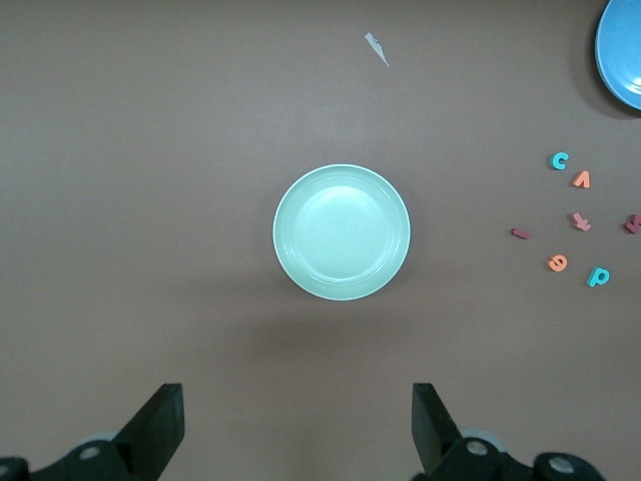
What is the depth value of point x=455, y=447? I need it in millimeters.
107
I want to know how far point x=452, y=406 is from the camera. I need it in millimeters.
627
what is distance of point x=497, y=326 to the camera
I need it in millimeters.
610
